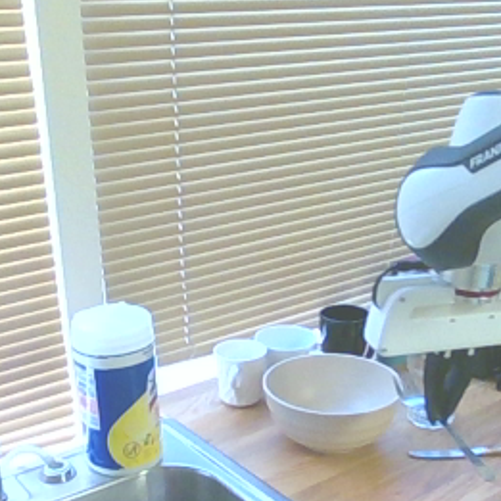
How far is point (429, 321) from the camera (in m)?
0.756
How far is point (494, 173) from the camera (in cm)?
53.6
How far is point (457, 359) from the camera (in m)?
0.793
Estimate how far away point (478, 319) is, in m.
0.766
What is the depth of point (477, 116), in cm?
66.5
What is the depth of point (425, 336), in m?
0.763
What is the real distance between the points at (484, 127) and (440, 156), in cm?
10.8
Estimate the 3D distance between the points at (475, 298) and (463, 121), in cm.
16.8
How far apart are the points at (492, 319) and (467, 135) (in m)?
0.196
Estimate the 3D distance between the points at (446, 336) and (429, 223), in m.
0.209
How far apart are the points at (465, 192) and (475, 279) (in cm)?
17.8
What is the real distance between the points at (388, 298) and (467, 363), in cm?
13.5
